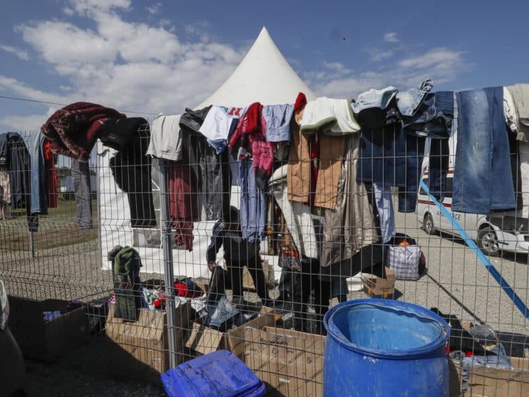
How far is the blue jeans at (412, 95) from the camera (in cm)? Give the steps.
Endpoints: (396, 102), (433, 85)
Real span ≈ 29.2 cm
Apparent span = √((433 - 396)² + (102 - 85)²) = 41 px
Focal length ≈ 350 px
Depth = focal length × real span / apparent span = 350 × 29.2 / 41 = 249.3 cm
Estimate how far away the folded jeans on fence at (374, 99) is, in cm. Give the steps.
Endpoints: (351, 103), (395, 95)
Real span ≈ 32.5 cm
Apparent span = √((395 - 351)² + (103 - 95)²) = 45 px
Depth = focal length × real span / apparent span = 350 × 32.5 / 45 = 252.8 cm
